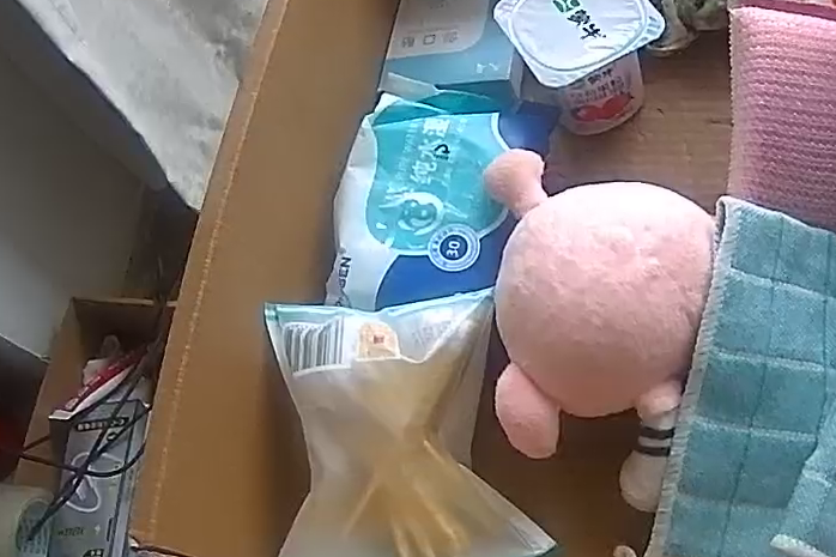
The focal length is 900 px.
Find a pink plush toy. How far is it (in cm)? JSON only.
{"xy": [601, 310], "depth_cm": 32.1}
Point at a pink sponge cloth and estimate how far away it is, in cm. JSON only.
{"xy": [818, 107], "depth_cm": 34.6}
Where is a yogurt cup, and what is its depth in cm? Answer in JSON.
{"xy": [579, 41], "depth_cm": 38.1}
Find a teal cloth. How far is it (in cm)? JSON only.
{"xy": [793, 418], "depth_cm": 34.1}
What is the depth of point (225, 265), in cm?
32.5
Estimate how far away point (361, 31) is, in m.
0.421
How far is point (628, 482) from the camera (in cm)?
35.0
